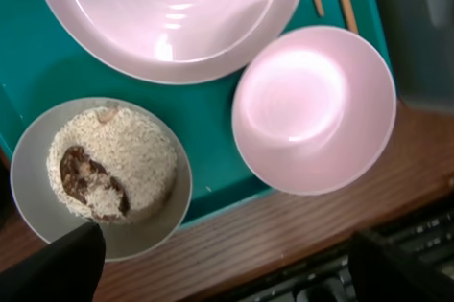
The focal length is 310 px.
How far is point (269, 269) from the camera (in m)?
0.298
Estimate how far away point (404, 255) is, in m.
0.073
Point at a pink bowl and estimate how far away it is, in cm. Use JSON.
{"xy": [314, 111], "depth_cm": 26.1}
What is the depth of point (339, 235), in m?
0.298
